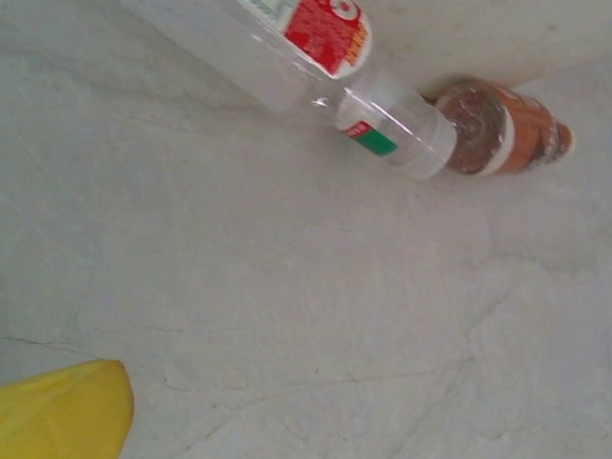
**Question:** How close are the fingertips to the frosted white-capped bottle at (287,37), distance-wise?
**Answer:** 0.155 meters

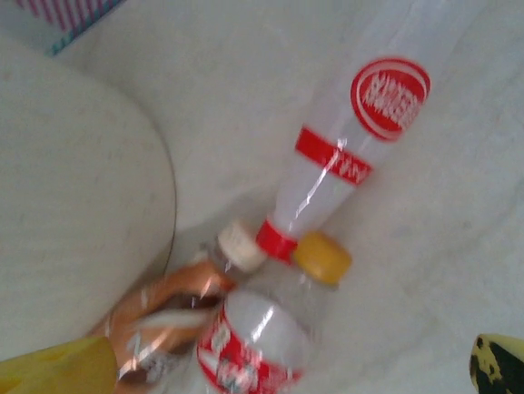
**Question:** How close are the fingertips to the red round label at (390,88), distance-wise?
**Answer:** 0.129 meters

